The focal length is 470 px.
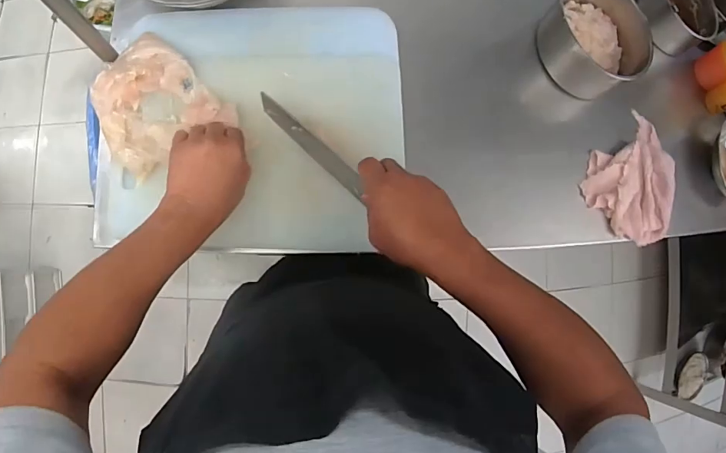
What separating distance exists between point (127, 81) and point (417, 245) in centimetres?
43.1

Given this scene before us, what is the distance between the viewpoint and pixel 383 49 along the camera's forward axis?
621mm

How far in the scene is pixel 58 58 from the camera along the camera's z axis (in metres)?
1.38

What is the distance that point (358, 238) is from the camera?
601mm

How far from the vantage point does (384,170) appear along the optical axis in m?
0.51

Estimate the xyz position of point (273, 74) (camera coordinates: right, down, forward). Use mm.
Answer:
(-115, -202, 595)

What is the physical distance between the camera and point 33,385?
27.8cm

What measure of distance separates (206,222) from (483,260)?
289mm

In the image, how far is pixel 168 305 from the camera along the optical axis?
1.54 m

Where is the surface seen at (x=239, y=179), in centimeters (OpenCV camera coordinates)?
(-13.7, -5.3, 51.2)

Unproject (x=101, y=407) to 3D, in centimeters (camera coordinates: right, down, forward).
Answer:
(-82.8, 64.6, 133.2)

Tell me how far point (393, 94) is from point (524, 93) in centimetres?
21.8

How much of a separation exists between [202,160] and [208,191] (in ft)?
0.12

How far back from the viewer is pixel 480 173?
0.66m

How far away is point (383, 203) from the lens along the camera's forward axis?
1.531 feet

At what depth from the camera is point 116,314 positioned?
35.9cm
